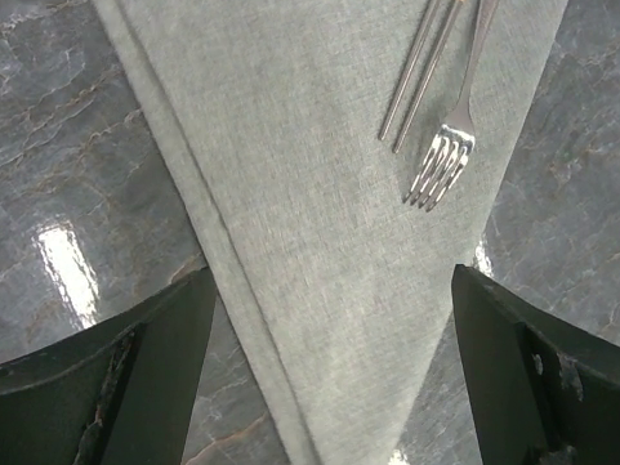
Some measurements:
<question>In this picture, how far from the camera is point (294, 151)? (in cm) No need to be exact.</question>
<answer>29 centimetres</answer>
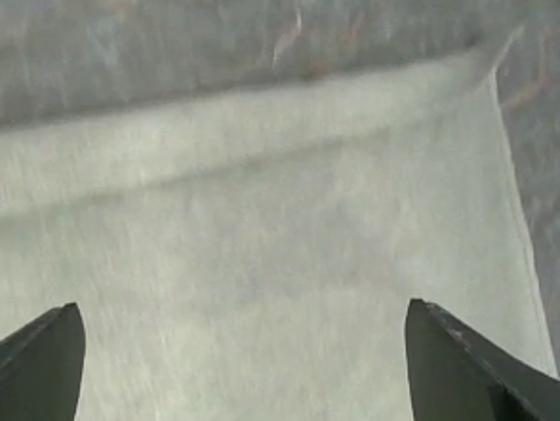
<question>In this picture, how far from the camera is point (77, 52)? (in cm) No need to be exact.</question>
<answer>37 centimetres</answer>
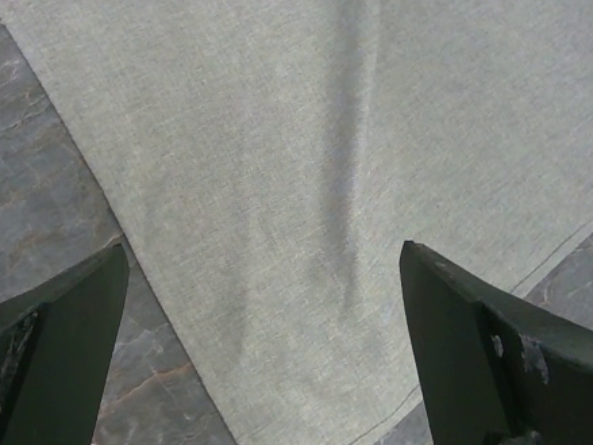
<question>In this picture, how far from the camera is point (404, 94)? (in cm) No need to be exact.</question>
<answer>42 centimetres</answer>
